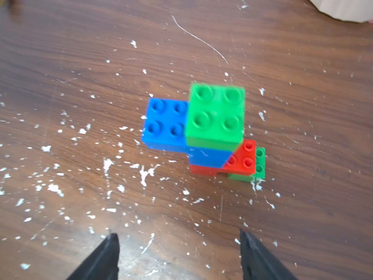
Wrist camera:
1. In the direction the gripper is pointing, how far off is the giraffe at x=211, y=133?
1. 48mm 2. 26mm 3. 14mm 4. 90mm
2.
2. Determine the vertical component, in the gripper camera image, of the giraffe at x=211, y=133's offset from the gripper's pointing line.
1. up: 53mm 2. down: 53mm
1.
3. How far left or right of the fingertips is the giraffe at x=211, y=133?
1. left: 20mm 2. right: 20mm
2.
